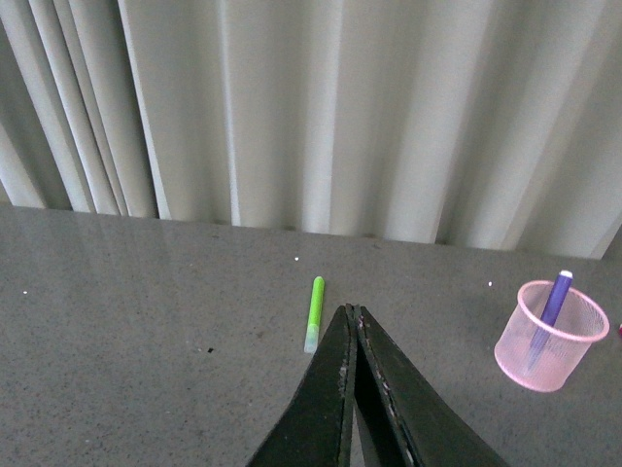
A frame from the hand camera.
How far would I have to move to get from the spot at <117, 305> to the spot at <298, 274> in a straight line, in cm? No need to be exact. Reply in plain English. Between the spot at <117, 305> and the spot at <298, 274>, the distance is 26 cm.
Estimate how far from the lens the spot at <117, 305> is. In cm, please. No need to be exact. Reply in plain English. Measured from the camera, the spot at <117, 305> is 52 cm away.
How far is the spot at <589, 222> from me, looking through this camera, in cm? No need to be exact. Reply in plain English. In this image, the depth of the spot at <589, 222> is roughly 65 cm.
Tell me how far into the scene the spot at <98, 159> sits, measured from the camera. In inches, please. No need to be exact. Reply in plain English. The estimated depth of the spot at <98, 159> from the camera is 26 in.
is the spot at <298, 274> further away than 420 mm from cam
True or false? true
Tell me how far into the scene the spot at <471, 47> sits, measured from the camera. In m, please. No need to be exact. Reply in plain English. The spot at <471, 47> sits 0.50 m from the camera.
